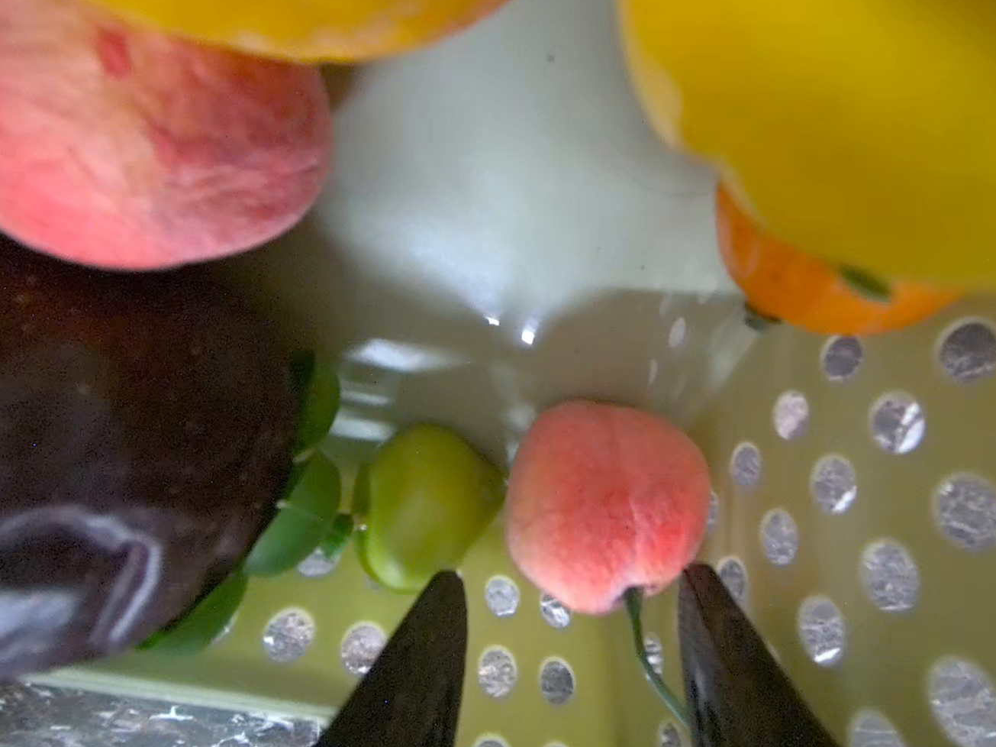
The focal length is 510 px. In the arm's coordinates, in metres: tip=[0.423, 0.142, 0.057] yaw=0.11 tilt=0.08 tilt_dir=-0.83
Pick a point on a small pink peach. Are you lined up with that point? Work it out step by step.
Small pink peach: pixel (607, 499)
Going straight down, the gripper lands at: (567, 591)
Error right in the picture ≈ 0.008 m
Error up in the picture ≈ 0.013 m
Picture right, in the arm's axes = (cos(yaw), sin(yaw)) = (cos(0.11), sin(0.11)) = (0.994, 0.110)
Picture up, in the arm's axes = (-sin(yaw), cos(yaw)) = (-0.110, 0.994)
Move = error right × picture right + error up × picture up = 0.008 × (0.994, 0.110) + 0.013 × (-0.110, 0.994) = (0.007, 0.014) m
New position = tip + move = (0.423, 0.142) + (0.007, 0.014) = (0.430, 0.156) m
Distance to move = √(0.007² + 0.014²) = 0.016 m
Lined up (within 0.02 m)? 0.016 < 0.02, so yes
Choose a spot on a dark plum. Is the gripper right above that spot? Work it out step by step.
Dark plum: pixel (40, 444)
Going straight down, the gripper lands at: (567, 591)
Error right in the picture ≈ -0.061 m
Error up in the picture ≈ 0.049 m
Picture right, in the arm's axes = (cos(yaw), sin(yaw)) = (cos(0.11), sin(0.11)) = (0.994, 0.110)
Picture up, in the arm's axes = (-sin(yaw), cos(yaw)) = (-0.110, 0.994)
Move = error right × picture right + error up × picture up = -0.061 × (0.994, 0.110) + 0.049 × (-0.110, 0.994) = (-0.066, 0.042) m
New position = tip + move = (0.423, 0.142) + (-0.066, 0.042) = (0.357, 0.184) m
Distance to move = √((-0.066)² + 0.042²) = 0.078 m
Lined up (within 0.02 m)? 0.078 ≥ 0.02, so no
